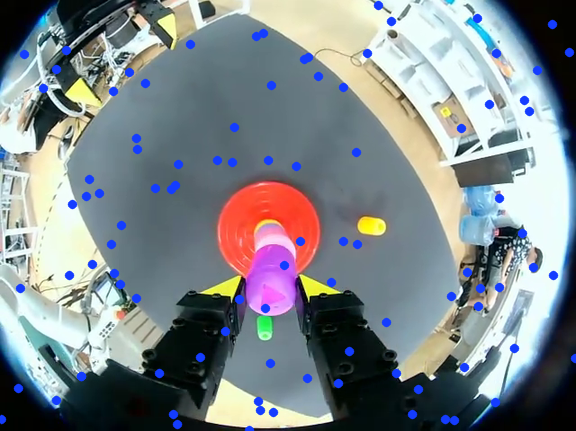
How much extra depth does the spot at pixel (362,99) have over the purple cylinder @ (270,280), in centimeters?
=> Roughly 97.6 cm
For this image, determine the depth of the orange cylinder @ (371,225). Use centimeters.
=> Roughly 30.4 cm
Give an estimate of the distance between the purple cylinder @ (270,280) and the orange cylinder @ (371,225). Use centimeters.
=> Roughly 26.1 cm
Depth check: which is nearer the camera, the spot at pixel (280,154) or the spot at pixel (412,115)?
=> The spot at pixel (280,154)
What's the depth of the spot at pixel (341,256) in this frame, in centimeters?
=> Roughly 34.0 cm
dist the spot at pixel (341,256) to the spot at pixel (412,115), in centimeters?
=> Roughly 142.8 cm
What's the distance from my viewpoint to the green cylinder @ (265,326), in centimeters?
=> Roughly 28.7 cm
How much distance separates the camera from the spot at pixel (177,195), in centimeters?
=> Roughly 31.1 cm
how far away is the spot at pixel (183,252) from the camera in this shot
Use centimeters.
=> Roughly 31.3 cm
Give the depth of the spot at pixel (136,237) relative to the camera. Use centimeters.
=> Roughly 30.3 cm
